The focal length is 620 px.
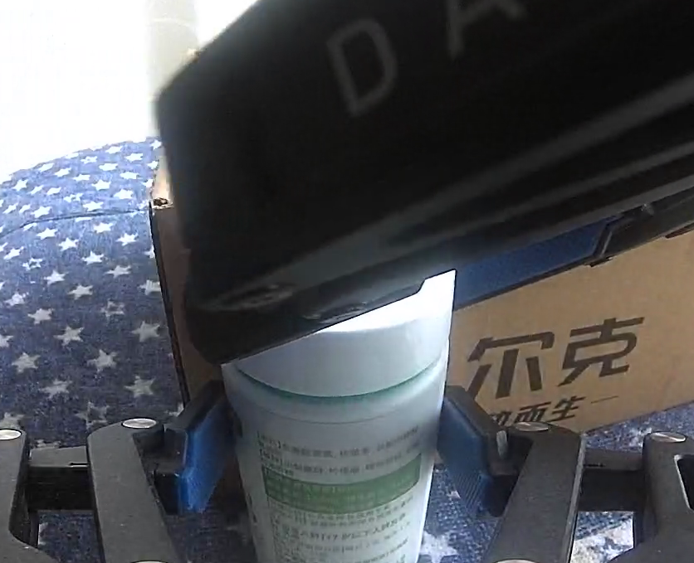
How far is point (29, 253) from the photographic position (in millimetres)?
342

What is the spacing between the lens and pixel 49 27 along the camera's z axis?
0.485 m

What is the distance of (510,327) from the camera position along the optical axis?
18.2 centimetres

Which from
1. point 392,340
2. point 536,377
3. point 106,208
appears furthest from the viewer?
point 106,208

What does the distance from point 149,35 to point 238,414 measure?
86.1cm

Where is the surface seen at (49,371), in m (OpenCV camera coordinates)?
(-0.130, 0.040, 0.250)

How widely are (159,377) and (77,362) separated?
4.1 cm

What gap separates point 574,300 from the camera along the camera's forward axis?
0.596ft

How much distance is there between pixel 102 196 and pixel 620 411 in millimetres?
355

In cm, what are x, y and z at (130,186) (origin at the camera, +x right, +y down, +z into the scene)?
(-15.5, -6.8, 42.5)

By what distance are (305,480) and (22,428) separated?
155 mm

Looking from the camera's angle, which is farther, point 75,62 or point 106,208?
point 75,62

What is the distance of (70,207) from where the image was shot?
0.393m

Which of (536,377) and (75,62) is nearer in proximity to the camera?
(536,377)

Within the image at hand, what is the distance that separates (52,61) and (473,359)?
49.9 centimetres

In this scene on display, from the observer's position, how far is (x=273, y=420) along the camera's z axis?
11.6cm

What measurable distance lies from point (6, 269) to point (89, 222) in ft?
0.219

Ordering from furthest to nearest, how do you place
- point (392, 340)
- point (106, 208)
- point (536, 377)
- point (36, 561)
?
point (106, 208), point (536, 377), point (392, 340), point (36, 561)

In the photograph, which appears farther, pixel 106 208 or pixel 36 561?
pixel 106 208

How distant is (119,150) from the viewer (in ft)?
1.612

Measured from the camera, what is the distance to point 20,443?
0.088 m

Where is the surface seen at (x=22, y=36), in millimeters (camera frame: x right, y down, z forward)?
(-278, -208, 452)

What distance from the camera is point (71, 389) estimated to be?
24.1cm
